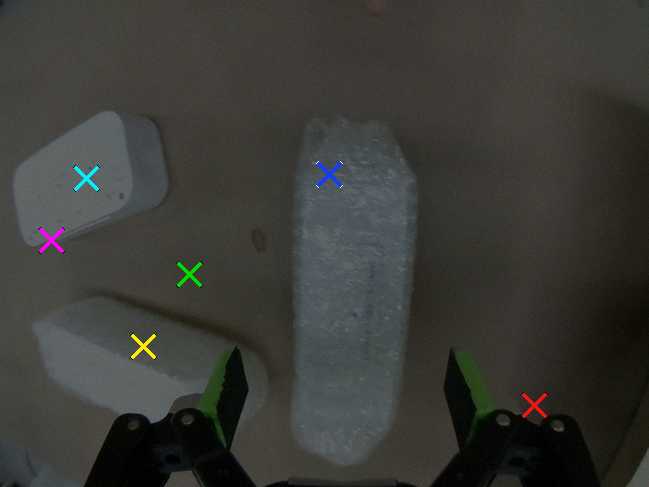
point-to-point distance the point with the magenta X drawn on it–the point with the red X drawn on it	0.40 meters
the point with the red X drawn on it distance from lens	0.23 meters
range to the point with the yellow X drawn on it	0.21 meters
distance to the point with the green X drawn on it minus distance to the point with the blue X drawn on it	0.10 meters
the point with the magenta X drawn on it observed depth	0.23 meters
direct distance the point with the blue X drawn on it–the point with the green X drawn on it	0.15 meters
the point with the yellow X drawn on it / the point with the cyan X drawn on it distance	0.12 meters
